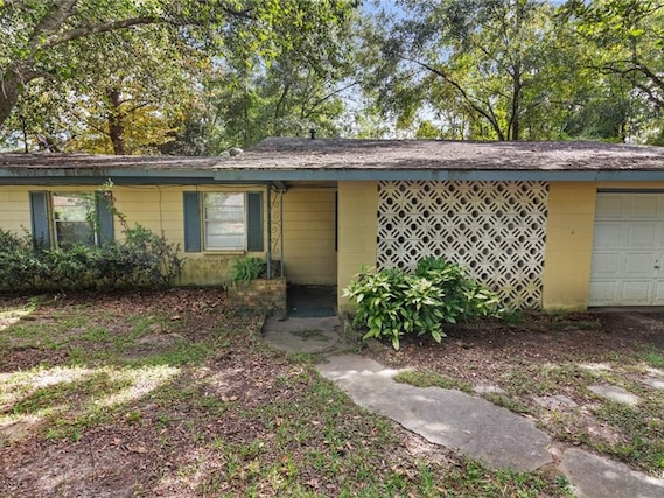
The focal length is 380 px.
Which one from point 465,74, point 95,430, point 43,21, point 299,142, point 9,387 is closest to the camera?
point 95,430

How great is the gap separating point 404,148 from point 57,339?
21.7ft

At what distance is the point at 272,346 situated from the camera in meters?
5.31

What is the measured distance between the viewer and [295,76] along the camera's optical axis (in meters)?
17.2

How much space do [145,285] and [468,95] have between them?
14.6 meters

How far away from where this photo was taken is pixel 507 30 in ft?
44.4

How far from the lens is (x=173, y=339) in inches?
220

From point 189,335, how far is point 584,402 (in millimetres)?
5035

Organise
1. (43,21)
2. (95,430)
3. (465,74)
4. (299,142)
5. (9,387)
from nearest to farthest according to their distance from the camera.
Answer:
1. (95,430)
2. (9,387)
3. (43,21)
4. (299,142)
5. (465,74)

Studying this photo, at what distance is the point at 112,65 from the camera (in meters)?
7.60

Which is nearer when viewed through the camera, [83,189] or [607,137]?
[83,189]

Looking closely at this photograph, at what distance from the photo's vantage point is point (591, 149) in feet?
25.3

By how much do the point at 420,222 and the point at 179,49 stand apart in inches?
227

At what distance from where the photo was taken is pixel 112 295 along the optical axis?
8001mm

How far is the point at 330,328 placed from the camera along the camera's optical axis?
20.2 ft

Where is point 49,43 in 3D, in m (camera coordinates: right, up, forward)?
(-4.25, 3.08, 5.60)

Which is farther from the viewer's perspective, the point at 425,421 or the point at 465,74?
the point at 465,74

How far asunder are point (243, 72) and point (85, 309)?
386 inches

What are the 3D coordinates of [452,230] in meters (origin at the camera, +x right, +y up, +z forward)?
(1.93, 0.30, 6.28)

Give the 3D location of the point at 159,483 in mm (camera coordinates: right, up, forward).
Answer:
(-1216, -1649, 2649)

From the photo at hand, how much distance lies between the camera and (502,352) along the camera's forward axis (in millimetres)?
5158

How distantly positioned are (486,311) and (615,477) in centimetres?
299

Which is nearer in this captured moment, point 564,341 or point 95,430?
point 95,430
